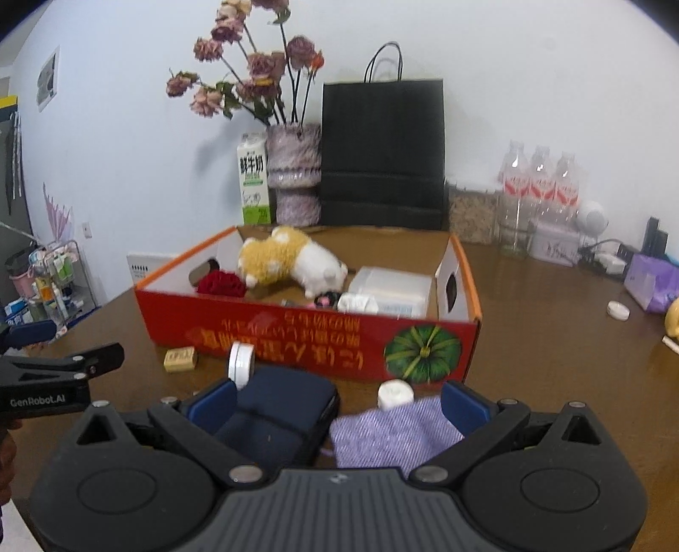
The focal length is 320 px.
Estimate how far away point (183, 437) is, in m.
0.066
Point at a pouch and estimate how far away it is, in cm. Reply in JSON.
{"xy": [280, 408], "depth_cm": 19.6}
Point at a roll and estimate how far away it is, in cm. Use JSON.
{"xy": [396, 395], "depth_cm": 23.9}
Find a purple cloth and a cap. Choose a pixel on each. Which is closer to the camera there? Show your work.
Purple cloth: pixel (395, 433), depth ≈ 20.8 cm
Cap: pixel (241, 361), depth ≈ 23.9 cm
Compare the depths: 20.8 < 23.9
Closer to the camera: purple cloth
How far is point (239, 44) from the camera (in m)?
0.613
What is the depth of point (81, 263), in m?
1.340
